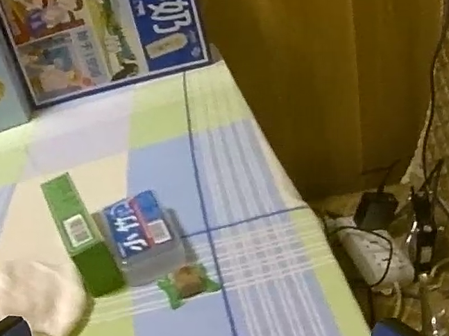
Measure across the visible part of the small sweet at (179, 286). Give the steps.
Actual size: about 3.7 cm
Opposite edges: (165, 293), (207, 274)
Size in the image = sqrt((207 - 165)^2 + (293 - 274)^2) = 46 px
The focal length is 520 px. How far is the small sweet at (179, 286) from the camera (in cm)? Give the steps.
Depth = focal length * actual size / size in the image = 520 * 3.7 / 46 = 41.8 cm
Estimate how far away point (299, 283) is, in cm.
39.9
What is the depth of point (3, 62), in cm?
67.9
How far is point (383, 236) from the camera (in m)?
0.782
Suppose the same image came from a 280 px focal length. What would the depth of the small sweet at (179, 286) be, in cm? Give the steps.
Depth = focal length * actual size / size in the image = 280 * 3.7 / 46 = 22.5 cm
